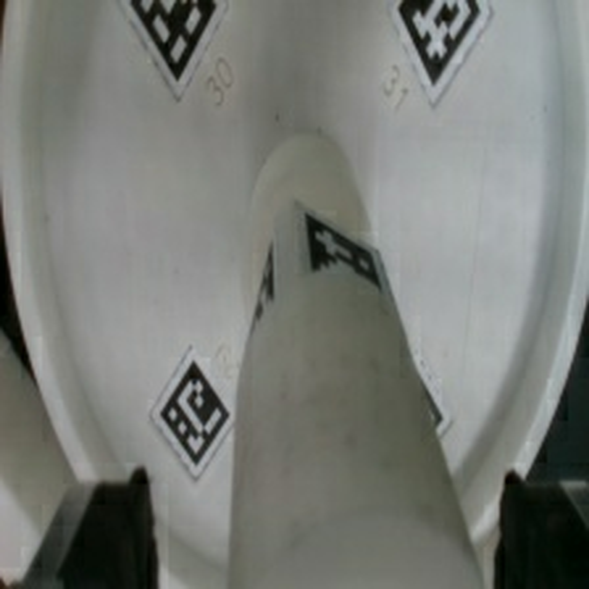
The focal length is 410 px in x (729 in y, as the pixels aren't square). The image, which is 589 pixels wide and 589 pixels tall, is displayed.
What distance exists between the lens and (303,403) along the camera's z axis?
0.068 metres

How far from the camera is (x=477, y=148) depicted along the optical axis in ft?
0.488

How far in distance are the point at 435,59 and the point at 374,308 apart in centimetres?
8.1

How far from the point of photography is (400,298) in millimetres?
160

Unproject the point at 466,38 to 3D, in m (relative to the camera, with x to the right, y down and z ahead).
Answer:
(0.057, -0.048, 0.141)

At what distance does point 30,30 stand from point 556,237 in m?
0.184

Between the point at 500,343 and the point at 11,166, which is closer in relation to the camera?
the point at 11,166

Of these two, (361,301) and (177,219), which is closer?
(361,301)

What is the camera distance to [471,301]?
6.34 inches

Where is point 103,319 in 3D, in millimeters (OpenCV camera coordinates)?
(-74, 6, 158)

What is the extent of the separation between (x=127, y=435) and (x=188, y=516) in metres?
0.032

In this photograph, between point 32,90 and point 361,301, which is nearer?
point 361,301

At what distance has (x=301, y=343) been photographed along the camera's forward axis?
0.076m

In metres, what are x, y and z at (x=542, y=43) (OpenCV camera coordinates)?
(0.083, -0.047, 0.141)

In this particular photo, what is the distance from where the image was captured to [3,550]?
0.149 metres

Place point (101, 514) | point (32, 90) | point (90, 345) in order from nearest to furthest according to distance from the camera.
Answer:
point (101, 514)
point (32, 90)
point (90, 345)

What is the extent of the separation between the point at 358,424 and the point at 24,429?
147mm

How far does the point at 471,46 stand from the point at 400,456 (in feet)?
0.359

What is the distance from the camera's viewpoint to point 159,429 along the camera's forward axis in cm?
16.8

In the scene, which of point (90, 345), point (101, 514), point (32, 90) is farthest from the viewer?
point (90, 345)

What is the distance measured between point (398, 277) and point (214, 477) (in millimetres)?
88

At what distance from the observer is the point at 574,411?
17.8cm

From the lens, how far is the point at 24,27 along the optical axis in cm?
13.0
